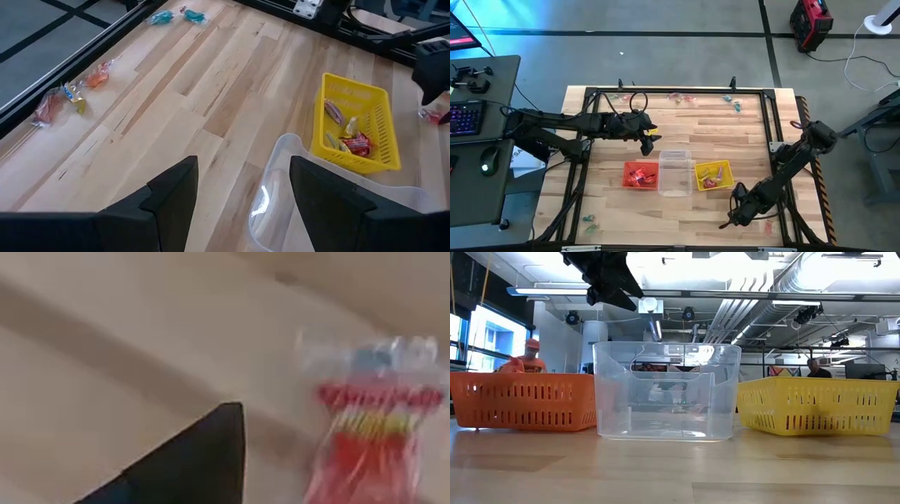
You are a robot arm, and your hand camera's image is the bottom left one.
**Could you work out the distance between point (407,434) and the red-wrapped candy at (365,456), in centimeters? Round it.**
~1 cm

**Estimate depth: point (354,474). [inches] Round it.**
Its depth is about 5 in.

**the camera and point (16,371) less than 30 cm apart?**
Yes

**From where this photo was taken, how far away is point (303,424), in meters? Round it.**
I'd say 0.13 m.

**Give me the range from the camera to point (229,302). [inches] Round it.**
About 5 in.

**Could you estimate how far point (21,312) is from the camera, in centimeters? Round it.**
13 cm.

